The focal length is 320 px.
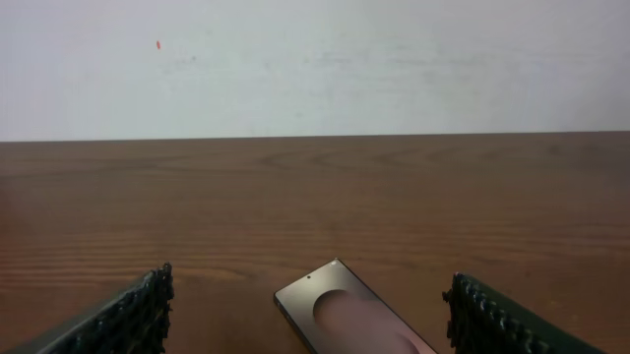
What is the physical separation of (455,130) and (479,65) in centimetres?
13.0

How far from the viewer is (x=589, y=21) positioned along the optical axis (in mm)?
578

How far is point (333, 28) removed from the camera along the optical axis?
21.11 inches

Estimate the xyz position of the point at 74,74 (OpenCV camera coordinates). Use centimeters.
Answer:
(-40.6, -17.2, 52.8)

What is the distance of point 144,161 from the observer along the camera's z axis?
0.52m

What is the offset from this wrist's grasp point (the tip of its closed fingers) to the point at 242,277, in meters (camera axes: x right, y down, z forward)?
(-0.073, 0.066, 0.222)

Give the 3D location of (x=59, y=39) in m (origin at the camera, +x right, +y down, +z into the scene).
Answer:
(-0.410, -0.218, 0.503)

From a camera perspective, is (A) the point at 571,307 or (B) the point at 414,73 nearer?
(A) the point at 571,307

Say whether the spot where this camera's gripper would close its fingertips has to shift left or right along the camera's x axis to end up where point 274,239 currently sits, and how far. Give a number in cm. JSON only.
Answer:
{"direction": "left", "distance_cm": 4.9}

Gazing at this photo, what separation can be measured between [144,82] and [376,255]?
18.99 inches

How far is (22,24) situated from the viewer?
48.8 cm

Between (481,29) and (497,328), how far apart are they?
62.6cm

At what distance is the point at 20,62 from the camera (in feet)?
1.68

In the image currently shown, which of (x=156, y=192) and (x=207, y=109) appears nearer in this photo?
(x=156, y=192)

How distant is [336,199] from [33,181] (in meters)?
0.44

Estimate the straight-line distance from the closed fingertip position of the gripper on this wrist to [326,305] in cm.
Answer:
20.3

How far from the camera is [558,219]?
41.2 centimetres

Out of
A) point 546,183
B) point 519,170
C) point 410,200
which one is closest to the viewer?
point 410,200

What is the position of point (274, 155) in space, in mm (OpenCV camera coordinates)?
(-74, -37, 550)

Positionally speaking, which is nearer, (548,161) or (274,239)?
(274,239)

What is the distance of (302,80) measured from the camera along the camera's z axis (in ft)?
1.88

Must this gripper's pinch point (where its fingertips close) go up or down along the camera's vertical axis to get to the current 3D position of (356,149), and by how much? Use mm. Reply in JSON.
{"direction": "up", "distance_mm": 83}

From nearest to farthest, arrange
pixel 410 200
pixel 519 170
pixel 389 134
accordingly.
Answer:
1. pixel 410 200
2. pixel 519 170
3. pixel 389 134

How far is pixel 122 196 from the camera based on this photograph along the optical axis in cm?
43.5

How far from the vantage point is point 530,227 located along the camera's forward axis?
1.300 ft

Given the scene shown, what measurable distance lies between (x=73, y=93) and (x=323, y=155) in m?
0.44

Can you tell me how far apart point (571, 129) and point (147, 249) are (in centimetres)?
83.2
